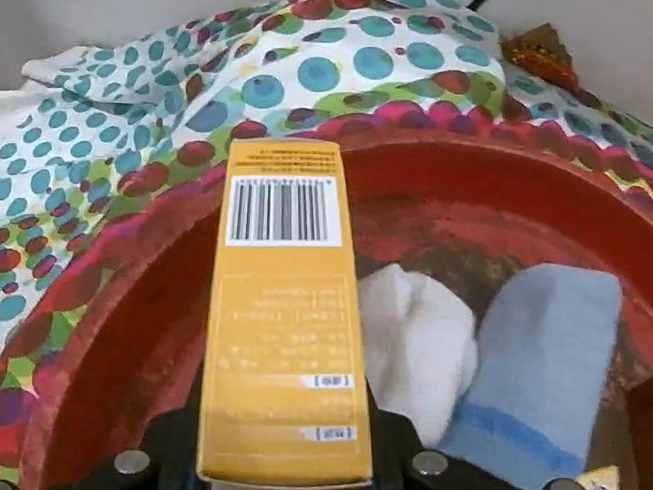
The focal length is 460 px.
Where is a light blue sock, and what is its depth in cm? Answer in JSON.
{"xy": [548, 365], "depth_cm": 13.7}
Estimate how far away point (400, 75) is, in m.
0.258
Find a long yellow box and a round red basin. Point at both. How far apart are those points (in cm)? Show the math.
Long yellow box: at (286, 320), depth ≈ 9.1 cm
Round red basin: at (619, 217), depth ≈ 18.9 cm
Difference across the image ≈ 17.7 cm
Depth difference = 18.9 - 9.1 = 9.8 cm
Straight-line distance = √(difference across the image² + depth difference²) = √(17.7² + 9.8²) = 20.2 cm
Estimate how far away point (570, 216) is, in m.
0.207
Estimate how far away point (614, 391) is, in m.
0.171
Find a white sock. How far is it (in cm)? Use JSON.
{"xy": [416, 341], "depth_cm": 13.8}
